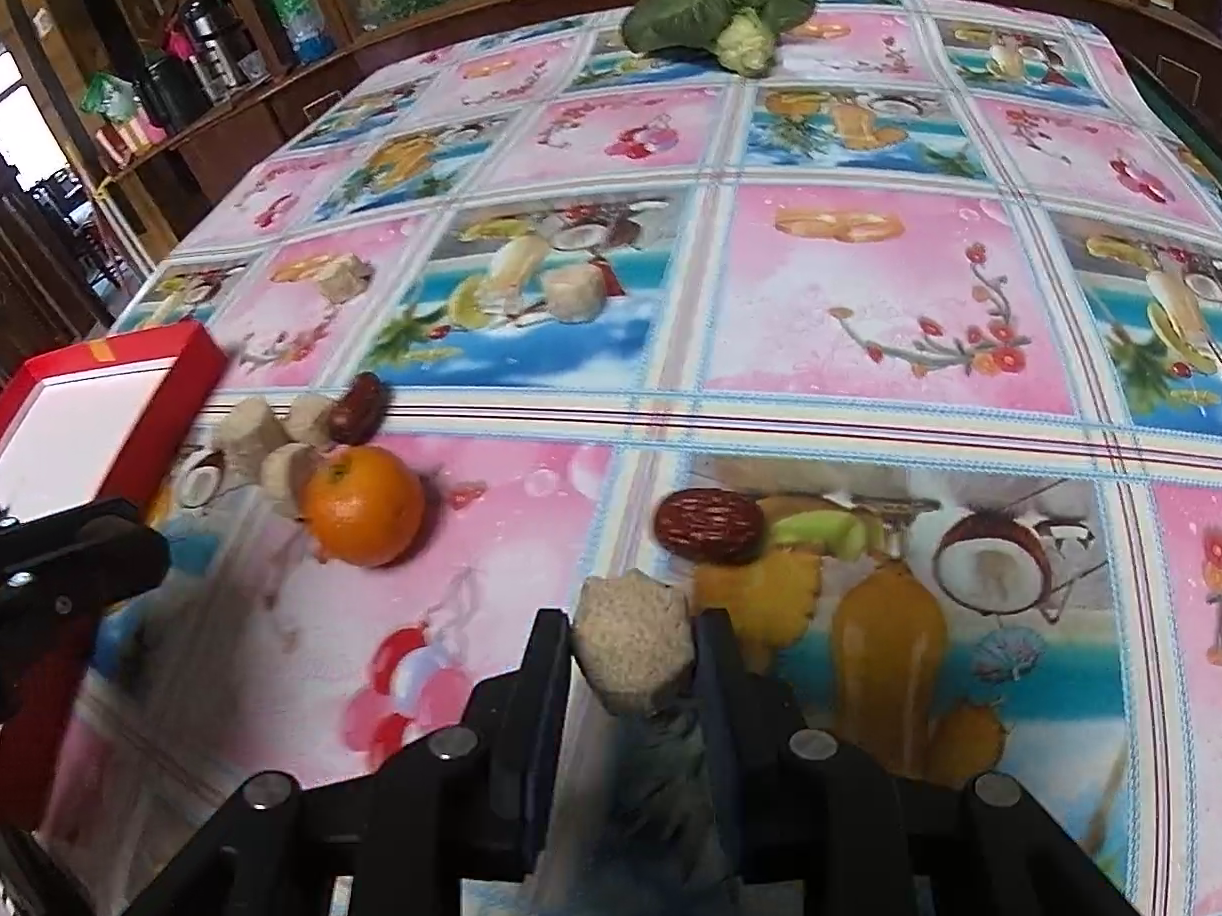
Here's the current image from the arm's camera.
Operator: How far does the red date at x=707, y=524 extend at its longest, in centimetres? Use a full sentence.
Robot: The maximum extent of the red date at x=707, y=524 is roughly 2.8 cm.
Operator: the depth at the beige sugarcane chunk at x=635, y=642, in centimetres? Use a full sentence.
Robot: In camera coordinates, the beige sugarcane chunk at x=635, y=642 has a depth of 10.9 cm.
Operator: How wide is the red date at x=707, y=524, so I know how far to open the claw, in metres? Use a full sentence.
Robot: The true width of the red date at x=707, y=524 is 0.018 m.
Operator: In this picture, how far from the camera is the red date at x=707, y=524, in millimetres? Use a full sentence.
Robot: The red date at x=707, y=524 is at a depth of 146 mm.
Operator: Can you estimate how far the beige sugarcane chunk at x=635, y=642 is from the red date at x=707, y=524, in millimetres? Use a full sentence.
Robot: The direct distance between the red date at x=707, y=524 and the beige sugarcane chunk at x=635, y=642 works out to 45 mm.
